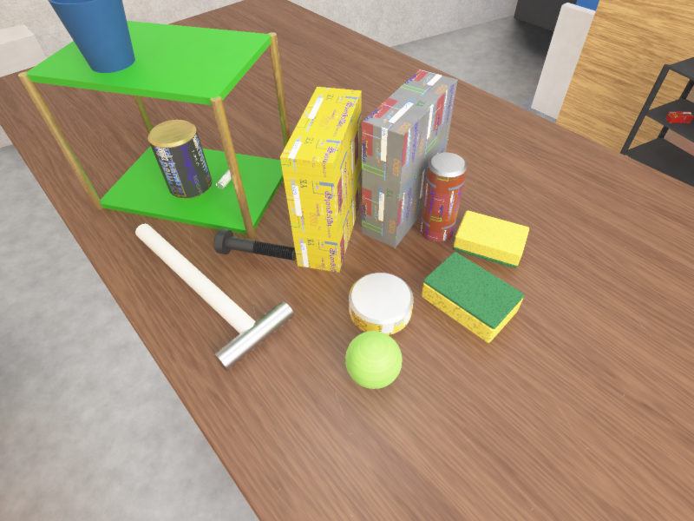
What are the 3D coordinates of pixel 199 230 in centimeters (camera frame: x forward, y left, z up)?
(74.2, 23.9, 4.8)

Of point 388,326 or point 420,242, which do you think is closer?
point 388,326

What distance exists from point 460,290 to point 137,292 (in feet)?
1.488

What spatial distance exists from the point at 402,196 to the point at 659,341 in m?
0.378

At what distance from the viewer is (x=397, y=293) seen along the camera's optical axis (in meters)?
0.605

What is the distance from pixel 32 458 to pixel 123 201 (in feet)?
3.697

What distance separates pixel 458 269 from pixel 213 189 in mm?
437

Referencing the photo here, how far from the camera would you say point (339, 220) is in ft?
2.028

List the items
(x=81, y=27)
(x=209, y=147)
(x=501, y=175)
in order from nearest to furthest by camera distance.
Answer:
(x=81, y=27)
(x=501, y=175)
(x=209, y=147)

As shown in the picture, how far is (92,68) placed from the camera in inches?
23.79

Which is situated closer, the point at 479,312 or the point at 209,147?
the point at 479,312

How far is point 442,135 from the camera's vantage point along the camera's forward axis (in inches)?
26.86

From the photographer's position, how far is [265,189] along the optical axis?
0.790 meters

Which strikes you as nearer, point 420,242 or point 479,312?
point 479,312

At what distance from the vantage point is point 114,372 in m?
1.609

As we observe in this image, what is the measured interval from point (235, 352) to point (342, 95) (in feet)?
1.197

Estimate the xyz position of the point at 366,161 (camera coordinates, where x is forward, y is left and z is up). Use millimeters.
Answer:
(618, -26, 133)

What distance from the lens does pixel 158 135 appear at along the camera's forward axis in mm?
712

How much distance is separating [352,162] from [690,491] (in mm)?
539

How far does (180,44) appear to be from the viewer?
65.5cm

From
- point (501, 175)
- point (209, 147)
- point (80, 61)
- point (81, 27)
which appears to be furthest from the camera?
point (209, 147)

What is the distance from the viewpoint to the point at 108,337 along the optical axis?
1.704m

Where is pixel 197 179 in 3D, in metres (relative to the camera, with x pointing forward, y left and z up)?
(0.756, 0.246, 0.133)
